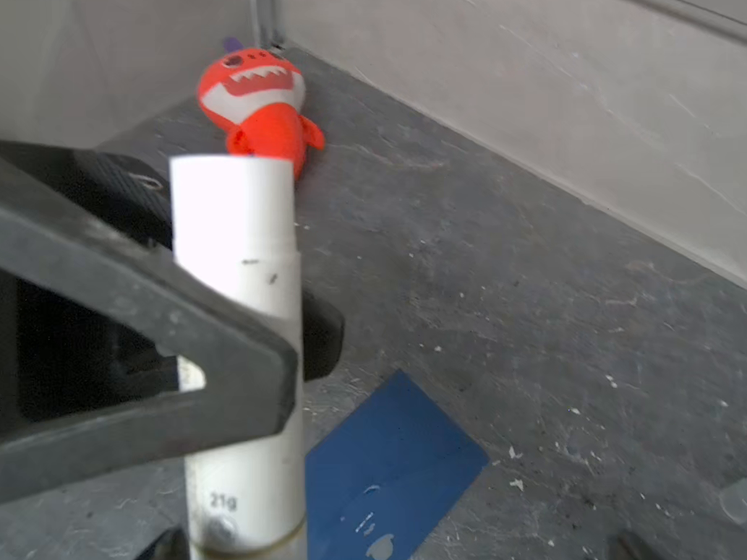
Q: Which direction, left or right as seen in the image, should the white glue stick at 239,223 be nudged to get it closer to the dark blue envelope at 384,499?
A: right
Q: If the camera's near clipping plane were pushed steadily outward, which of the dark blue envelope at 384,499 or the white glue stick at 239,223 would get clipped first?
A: the white glue stick
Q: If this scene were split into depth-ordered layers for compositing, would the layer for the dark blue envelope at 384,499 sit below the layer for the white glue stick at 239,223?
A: yes
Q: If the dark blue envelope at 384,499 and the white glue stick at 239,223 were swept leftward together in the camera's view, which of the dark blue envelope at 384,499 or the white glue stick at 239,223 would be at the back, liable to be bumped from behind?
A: the dark blue envelope
